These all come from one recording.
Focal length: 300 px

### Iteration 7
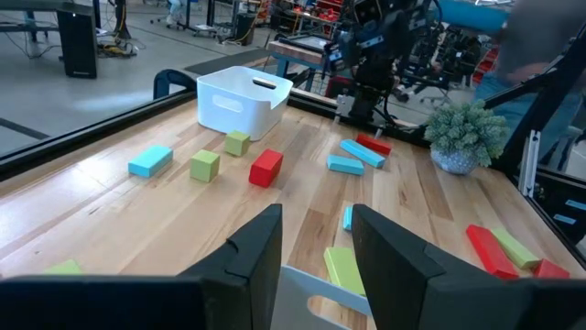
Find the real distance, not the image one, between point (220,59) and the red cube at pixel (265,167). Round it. Around 427 cm.
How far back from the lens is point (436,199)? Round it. Around 50 cm.
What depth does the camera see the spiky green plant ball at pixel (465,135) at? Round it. Around 54 cm.
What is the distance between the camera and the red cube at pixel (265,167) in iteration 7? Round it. Around 41 cm.
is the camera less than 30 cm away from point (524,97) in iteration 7 No.

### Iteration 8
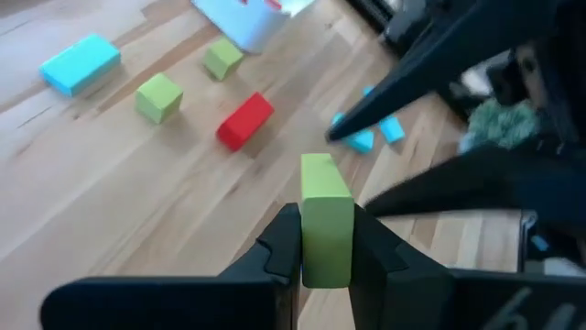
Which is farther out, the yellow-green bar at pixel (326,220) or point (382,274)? The yellow-green bar at pixel (326,220).
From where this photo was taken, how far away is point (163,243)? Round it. Around 25 cm.
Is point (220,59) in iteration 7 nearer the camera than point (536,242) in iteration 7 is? No.

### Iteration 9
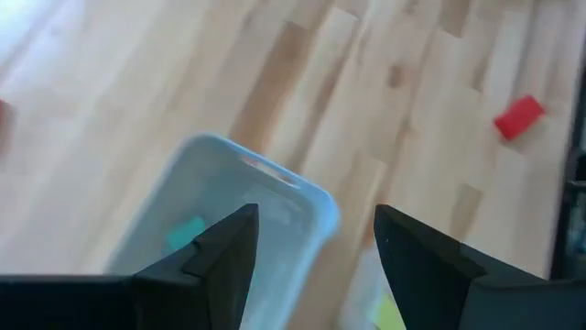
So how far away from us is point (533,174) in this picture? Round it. Around 36 cm.
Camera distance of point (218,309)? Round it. Around 6 cm.
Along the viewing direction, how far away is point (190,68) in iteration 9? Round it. Around 32 cm.

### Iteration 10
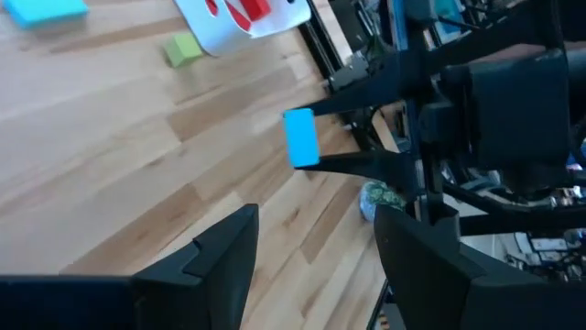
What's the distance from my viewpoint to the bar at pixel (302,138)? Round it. Around 16 cm.
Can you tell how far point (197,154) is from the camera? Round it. Around 38 cm.
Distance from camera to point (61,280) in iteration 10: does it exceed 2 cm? Yes.
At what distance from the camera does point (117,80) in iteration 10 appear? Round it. Around 33 cm.
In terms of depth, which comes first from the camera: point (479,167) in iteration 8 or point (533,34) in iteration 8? Point (533,34) in iteration 8.
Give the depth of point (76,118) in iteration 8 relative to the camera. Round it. Around 25 cm.
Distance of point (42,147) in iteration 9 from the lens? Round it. Around 28 cm.
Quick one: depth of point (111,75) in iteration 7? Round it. Around 314 cm.
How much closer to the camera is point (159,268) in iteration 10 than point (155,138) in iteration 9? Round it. 24 cm.
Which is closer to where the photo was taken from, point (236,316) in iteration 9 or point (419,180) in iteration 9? Point (236,316) in iteration 9.
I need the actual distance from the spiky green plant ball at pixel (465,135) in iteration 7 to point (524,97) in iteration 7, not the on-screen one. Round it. Around 22 cm.
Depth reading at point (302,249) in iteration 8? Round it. Around 9 cm.
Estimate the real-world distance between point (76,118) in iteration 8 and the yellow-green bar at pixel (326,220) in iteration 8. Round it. Around 27 cm.
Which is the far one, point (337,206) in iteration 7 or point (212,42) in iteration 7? Point (212,42) in iteration 7.
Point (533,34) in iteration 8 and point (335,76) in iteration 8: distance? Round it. Around 35 cm.
